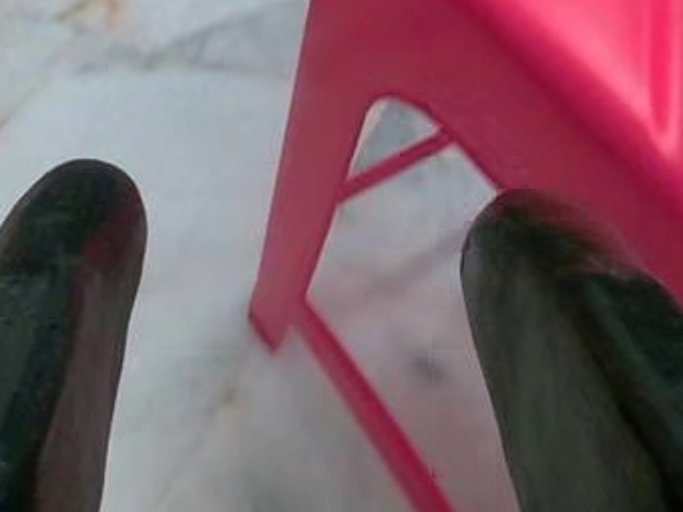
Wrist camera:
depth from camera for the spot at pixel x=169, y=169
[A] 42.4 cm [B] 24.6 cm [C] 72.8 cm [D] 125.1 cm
C
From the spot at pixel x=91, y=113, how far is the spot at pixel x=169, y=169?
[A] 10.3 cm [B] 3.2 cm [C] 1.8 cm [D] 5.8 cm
A
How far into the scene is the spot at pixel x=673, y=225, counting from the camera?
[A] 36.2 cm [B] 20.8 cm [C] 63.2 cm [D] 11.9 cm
B
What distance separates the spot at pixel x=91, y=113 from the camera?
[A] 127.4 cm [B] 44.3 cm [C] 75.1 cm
C
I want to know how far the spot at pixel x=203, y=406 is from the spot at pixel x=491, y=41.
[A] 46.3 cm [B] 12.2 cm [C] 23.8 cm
A
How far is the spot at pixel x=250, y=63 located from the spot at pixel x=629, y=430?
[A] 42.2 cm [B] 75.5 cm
B
